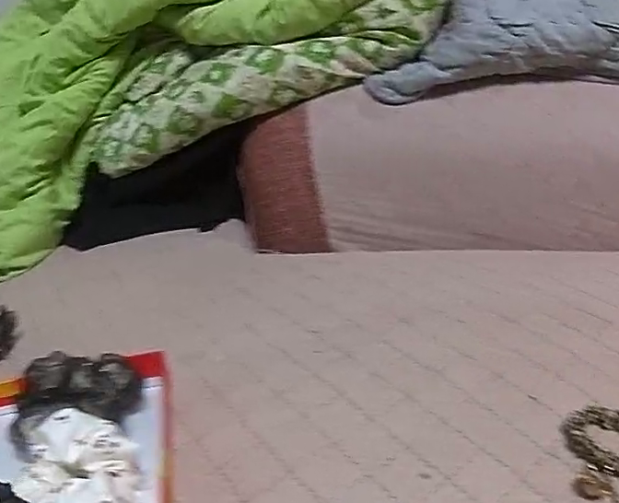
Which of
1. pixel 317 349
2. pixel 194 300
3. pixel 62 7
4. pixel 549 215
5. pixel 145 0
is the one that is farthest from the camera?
pixel 62 7

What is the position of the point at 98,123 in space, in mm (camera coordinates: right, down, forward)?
(-279, -189, 743)

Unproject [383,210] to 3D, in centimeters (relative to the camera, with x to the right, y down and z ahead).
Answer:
(8.7, -5.0, 66.0)

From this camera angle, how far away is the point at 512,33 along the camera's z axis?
0.59 metres

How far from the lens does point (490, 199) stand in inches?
24.91

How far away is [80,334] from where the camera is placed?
1.696 feet

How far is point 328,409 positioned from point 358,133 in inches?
14.83

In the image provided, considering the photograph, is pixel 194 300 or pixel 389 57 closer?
pixel 194 300

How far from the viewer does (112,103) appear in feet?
2.44

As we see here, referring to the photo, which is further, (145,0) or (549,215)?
(145,0)

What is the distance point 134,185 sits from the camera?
2.408ft

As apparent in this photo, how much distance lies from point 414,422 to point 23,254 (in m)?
0.56

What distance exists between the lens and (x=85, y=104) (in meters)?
0.72

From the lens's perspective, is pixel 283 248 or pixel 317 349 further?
pixel 283 248

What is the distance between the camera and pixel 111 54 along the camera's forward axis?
0.73 metres

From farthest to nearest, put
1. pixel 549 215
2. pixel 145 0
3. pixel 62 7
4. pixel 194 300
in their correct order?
pixel 62 7
pixel 145 0
pixel 549 215
pixel 194 300

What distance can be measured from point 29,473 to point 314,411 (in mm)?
190

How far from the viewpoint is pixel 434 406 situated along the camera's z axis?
36.5cm

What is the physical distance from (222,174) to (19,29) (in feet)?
1.35

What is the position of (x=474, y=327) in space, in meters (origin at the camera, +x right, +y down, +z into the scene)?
(0.139, 0.055, 0.455)

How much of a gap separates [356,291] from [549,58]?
1.241ft

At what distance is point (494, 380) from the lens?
0.39 meters

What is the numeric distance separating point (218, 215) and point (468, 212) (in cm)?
32.5
